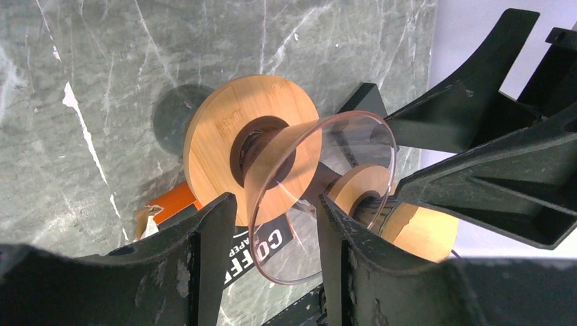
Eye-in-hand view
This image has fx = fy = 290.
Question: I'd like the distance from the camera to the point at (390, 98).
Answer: I'd estimate 544 mm.

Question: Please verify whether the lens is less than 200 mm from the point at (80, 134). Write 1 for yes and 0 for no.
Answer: 0

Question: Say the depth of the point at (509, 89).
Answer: Approximately 543 mm.

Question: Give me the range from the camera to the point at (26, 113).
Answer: I'd say 244 mm.

